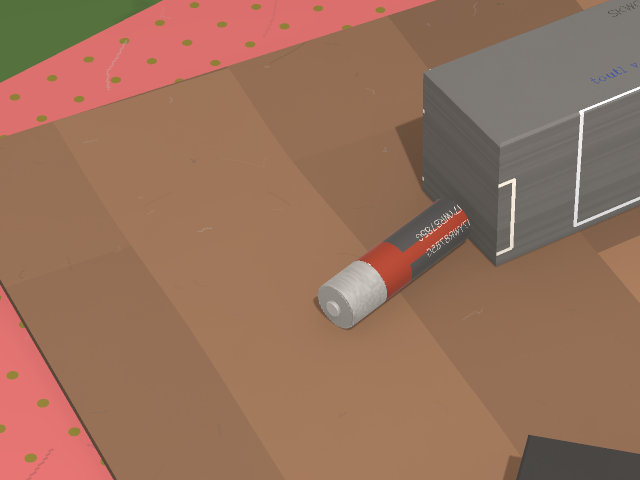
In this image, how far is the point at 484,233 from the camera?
0.689 meters

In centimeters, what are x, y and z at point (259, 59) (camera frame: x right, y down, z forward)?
(-1.9, -5.8, 76.7)

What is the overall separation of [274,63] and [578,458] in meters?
0.211

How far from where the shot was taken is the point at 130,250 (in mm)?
701

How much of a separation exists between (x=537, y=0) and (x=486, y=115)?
0.127 metres

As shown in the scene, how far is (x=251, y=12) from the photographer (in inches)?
31.14

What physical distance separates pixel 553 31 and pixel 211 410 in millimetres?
152

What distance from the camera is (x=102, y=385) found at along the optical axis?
0.660 metres

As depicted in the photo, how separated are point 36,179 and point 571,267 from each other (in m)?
0.164

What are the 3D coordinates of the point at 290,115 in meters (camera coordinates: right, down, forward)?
(-0.009, -0.039, 0.746)

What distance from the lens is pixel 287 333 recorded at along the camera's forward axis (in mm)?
673

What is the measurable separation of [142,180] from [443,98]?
3.97 inches

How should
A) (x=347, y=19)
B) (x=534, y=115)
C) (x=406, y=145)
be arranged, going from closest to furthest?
(x=534, y=115) < (x=406, y=145) < (x=347, y=19)

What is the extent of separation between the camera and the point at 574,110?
67.1 cm

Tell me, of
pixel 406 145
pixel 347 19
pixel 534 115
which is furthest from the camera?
pixel 347 19

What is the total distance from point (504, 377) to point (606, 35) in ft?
0.358

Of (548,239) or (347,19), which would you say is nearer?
(548,239)

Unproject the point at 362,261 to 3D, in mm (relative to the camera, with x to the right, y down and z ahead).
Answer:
(12, 6, 674)

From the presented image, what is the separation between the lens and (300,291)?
686mm

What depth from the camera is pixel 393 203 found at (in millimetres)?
713

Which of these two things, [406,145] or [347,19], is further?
[347,19]

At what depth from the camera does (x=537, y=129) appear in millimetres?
666

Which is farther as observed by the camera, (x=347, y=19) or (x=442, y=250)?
(x=347, y=19)
